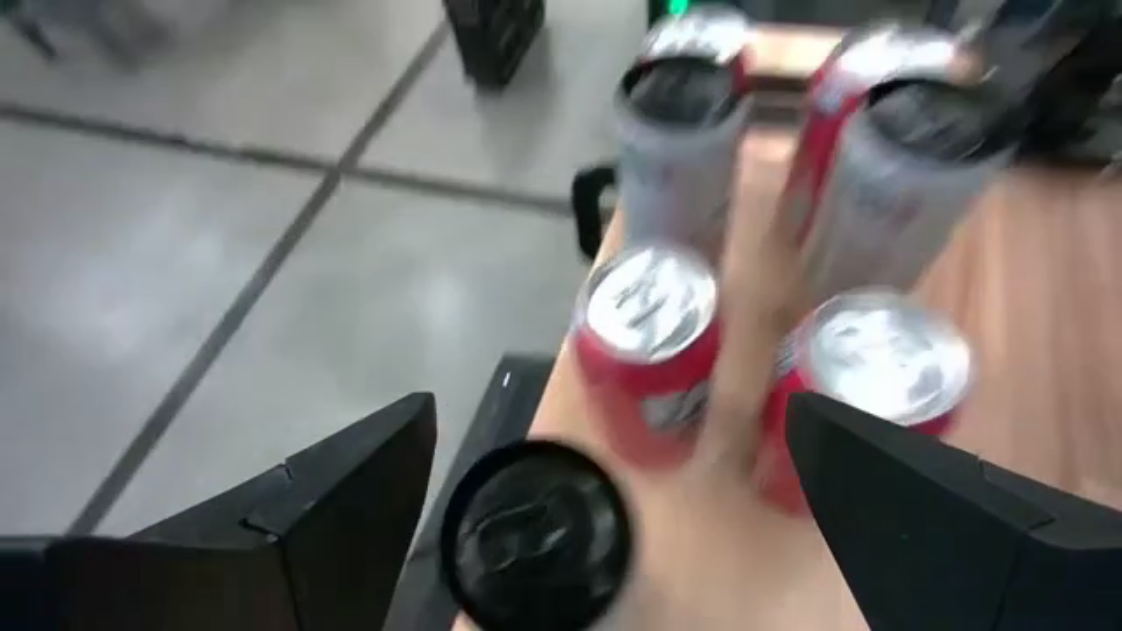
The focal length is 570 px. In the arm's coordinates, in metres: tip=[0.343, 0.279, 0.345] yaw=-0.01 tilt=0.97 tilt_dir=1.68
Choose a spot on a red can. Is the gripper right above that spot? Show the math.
Red can: pixel (649, 330)
Spot straight below the gripper: (637, 504)
Offset right in the picture ≈ 0.007 m
Offset up in the picture ≈ 0.074 m
Picture right, in the arm's axes = (cos(yaw), sin(yaw)) = (cos(-0.01), sin(-0.01)) = (1.000, -0.010)
Picture up, in the arm's axes = (-sin(yaw), cos(yaw)) = (0.010, 1.000)
Move = offset right × picture right + offset up × picture up = 0.007 × (1.000, -0.010) + 0.074 × (0.010, 1.000) = (0.008, 0.074) m
New position = tip + move = (0.343, 0.279) + (0.008, 0.074) = (0.351, 0.353) m
Distance to move = √(0.008² + 0.074²) = 0.074 m
Lined up (within 0.02 m)? 0.074 ≥ 0.02, so no
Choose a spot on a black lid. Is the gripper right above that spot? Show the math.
Black lid: pixel (535, 528)
Spot straight below the gripper: (637, 504)
Offset right in the picture ≈ -0.028 m
Offset up in the picture ≈ -0.006 m
Picture right, in the arm's axes = (cos(yaw), sin(yaw)) = (cos(-0.01), sin(-0.01)) = (1.000, -0.010)
Picture up, in the arm's axes = (-sin(yaw), cos(yaw)) = (0.010, 1.000)
Move = offset right × picture right + offset up × picture up = -0.028 × (1.000, -0.010) + (-0.006) × (0.010, 1.000) = (-0.028, -0.006) m
New position = tip + move = (0.343, 0.279) + (-0.028, -0.006) = (0.315, 0.273) m
Distance to move = √((-0.028)² + (-0.006)²) = 0.029 m
Lined up (within 0.02 m)? 0.029 ≥ 0.02, so no
